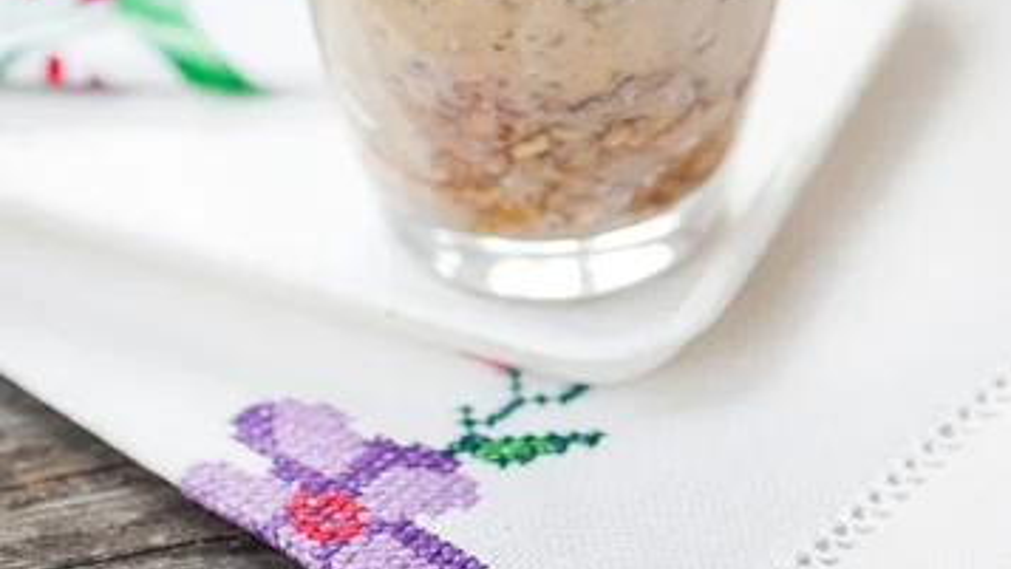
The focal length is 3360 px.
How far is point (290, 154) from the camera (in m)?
0.52
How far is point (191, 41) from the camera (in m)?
0.53
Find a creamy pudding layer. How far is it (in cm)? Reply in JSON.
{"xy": [545, 60], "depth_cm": 46.1}
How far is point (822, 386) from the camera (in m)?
0.48
